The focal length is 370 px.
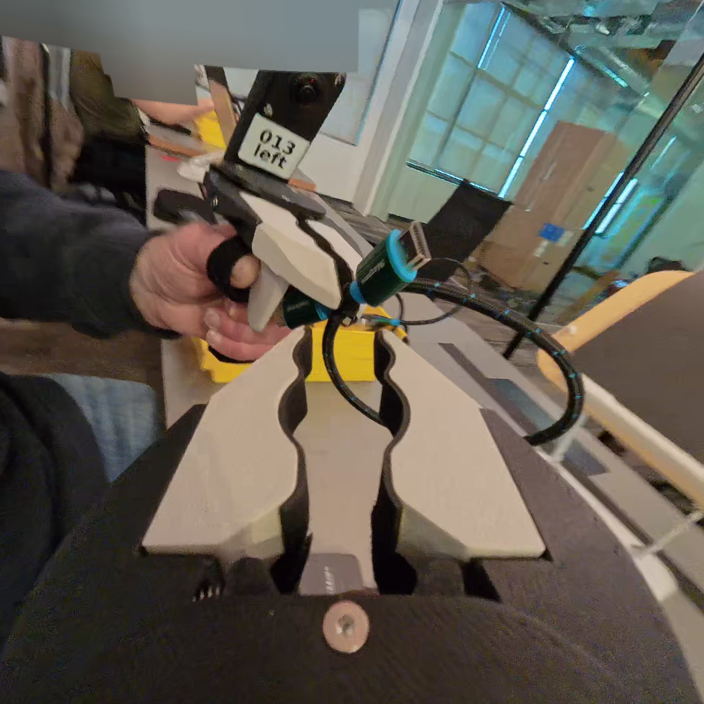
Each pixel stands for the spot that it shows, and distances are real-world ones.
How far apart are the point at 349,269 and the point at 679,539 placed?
0.69m

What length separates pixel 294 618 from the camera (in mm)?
48

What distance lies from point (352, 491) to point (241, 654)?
0.40 m

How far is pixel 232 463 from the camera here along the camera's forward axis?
0.250 ft

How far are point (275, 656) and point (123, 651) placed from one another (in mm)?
19

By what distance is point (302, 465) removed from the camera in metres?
0.08

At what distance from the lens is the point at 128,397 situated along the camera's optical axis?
16.98 inches

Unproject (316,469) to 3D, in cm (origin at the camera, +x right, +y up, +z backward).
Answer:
(-4.3, -14.0, -43.5)

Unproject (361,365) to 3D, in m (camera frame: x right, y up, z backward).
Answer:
(0.013, -0.023, -0.590)

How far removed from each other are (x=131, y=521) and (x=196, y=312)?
0.23m

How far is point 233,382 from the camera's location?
0.10 metres

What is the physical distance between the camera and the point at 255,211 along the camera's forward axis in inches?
7.65

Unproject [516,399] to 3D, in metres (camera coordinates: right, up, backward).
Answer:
(0.329, -0.099, -0.761)

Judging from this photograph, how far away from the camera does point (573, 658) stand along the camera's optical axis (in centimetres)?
4.6

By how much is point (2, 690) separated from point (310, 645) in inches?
1.54

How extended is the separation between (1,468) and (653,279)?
0.73 metres

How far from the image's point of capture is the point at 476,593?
0.06m

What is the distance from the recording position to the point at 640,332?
0.48m
